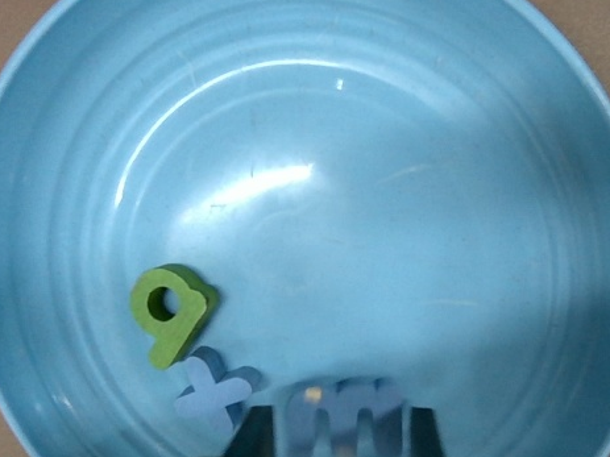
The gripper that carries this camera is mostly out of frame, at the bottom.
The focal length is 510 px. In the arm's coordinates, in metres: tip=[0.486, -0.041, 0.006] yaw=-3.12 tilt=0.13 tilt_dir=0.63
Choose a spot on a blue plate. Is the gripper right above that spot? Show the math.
Blue plate: at (348, 129)
Spot straight below the gripper: (340, 452)
Gap right in the picture ≈ 0.004 m
Gap up in the picture ≈ 0.103 m
Picture right, in the arm's axes = (cos(yaw), sin(yaw)) = (cos(-3.12), sin(-3.12)) = (-1.000, -0.022)
Picture up, in the arm's axes = (-sin(yaw), cos(yaw)) = (0.022, -1.000)
Move = gap right × picture right + gap up × picture up = 0.004 × (-1.000, -0.022) + 0.103 × (0.022, -1.000) = (-0.002, -0.103) m
Target = tip + move = (0.486, -0.041) + (-0.002, -0.103) = (0.484, -0.144) m
Distance to move = √((-0.002)² + (-0.103)²) = 0.103 m
Lined up (within 0.02 m)? 0.103 ≥ 0.02, so no
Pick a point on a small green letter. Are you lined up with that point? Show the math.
Small green letter: at (173, 328)
Spot straight below the gripper: (340, 452)
Gap right in the picture ≈ -0.053 m
Gap up in the picture ≈ 0.042 m
Picture right, in the arm's axes = (cos(yaw), sin(yaw)) = (cos(-3.12), sin(-3.12)) = (-1.000, -0.022)
Picture up, in the arm's axes = (-sin(yaw), cos(yaw)) = (0.022, -1.000)
Move = gap right × picture right + gap up × picture up = -0.053 × (-1.000, -0.022) + 0.042 × (0.022, -1.000) = (0.054, -0.041) m
Target = tip + move = (0.486, -0.041) + (0.054, -0.041) = (0.540, -0.082) m
Distance to move = √(0.054² + (-0.041)²) = 0.068 m
Lined up (within 0.02 m)? 0.068 ≥ 0.02, so no
